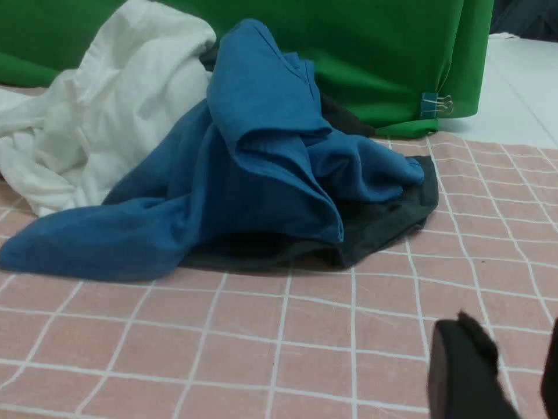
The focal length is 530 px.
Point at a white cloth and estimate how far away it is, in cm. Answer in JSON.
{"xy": [68, 137], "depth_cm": 47.5}
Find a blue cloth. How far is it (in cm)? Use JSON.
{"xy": [249, 169], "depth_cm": 37.8}
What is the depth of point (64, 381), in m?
0.305
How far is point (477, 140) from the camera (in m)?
0.671
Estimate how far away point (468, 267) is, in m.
0.435
